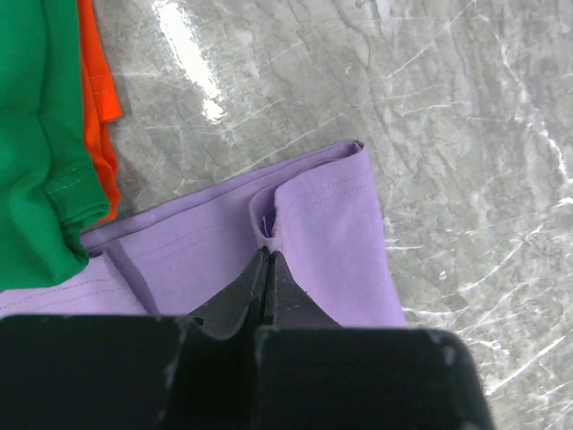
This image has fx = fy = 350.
<question>Calculate the distance from pixel (527, 22) to pixel (28, 26). I need it in metres.</question>
<answer>0.26 metres.</answer>
<question>How far off is pixel (250, 99) from pixel (70, 124) (metres)?</question>
<answer>0.08 metres.</answer>
<question>Depth to pixel (338, 315), please. I need it in metres.</question>
<answer>0.22 metres.</answer>
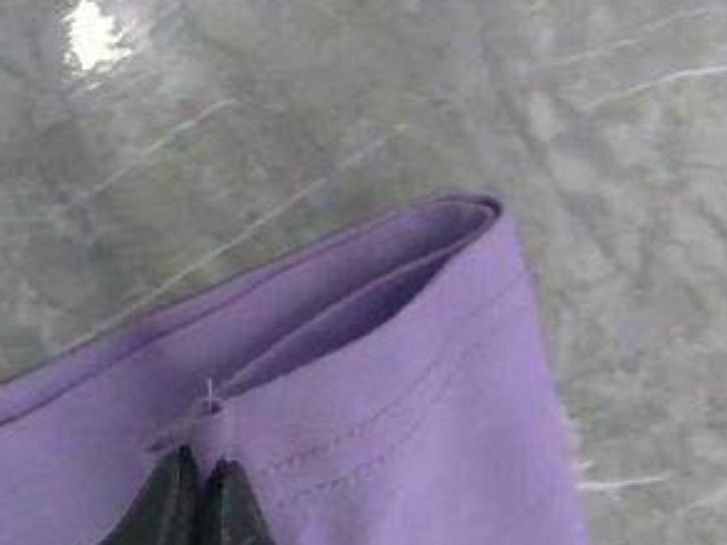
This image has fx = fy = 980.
<question>Calculate the distance from pixel (225, 302) to pixel (578, 521). I need it in metres.</question>
<answer>0.10 metres.</answer>
<question>How far off is pixel (334, 70) from pixel (451, 274) (metres)?</question>
<answer>0.05 metres.</answer>
<question>Depth to pixel (225, 302), please. I need it in metres.</question>
<answer>0.19 metres.</answer>
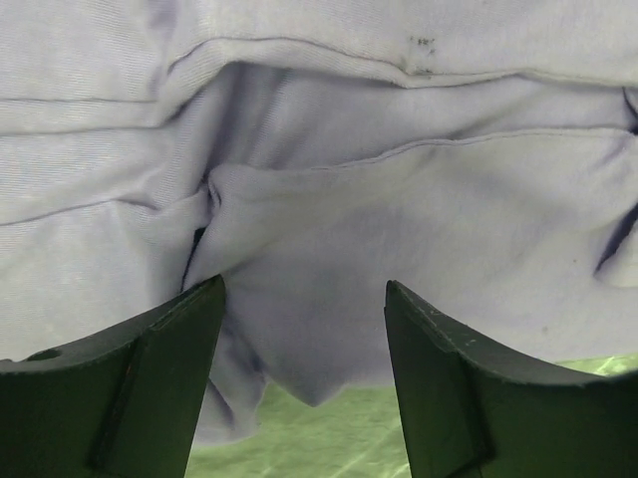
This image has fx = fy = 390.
<question>Calculate the distance from pixel (197, 155) to pixel (537, 98). I need it in metres.</question>
<answer>0.13 metres.</answer>
<question>How far off is pixel (482, 293) from pixel (120, 443) (metres)?</question>
<answer>0.16 metres.</answer>
<question>Depth to pixel (234, 464), please. I need it in metres.</question>
<answer>0.19 metres.</answer>
